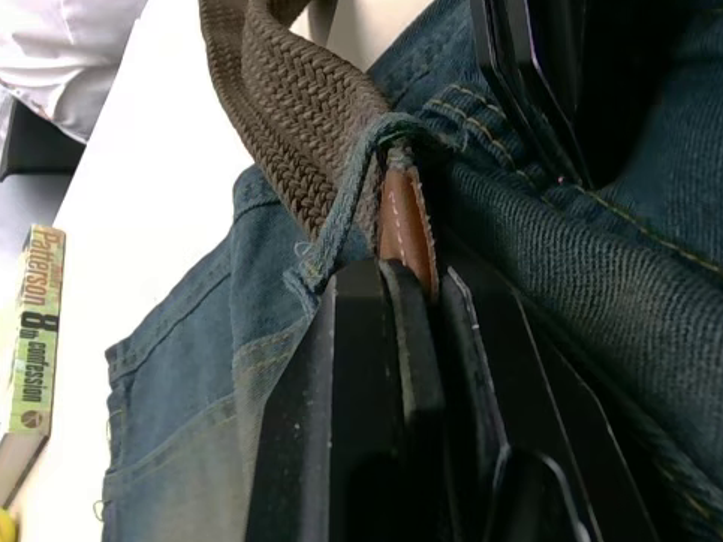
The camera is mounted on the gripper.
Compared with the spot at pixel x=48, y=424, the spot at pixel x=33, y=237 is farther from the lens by five inches.
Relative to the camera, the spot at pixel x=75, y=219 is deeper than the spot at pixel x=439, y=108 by twenty inches.
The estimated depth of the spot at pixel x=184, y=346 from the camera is eleven inches.
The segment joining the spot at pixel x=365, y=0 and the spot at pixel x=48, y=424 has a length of eighteen inches.
